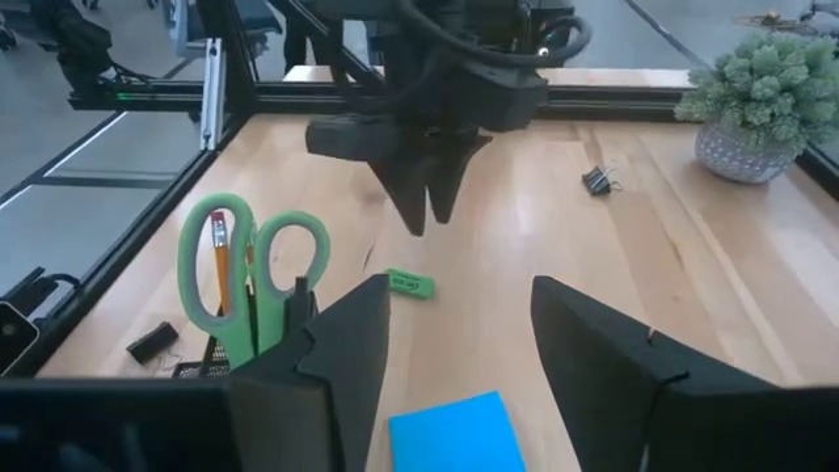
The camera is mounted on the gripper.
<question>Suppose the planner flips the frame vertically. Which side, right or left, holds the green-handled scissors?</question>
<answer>Left.</answer>
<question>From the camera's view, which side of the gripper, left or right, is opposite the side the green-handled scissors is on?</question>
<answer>Right.</answer>
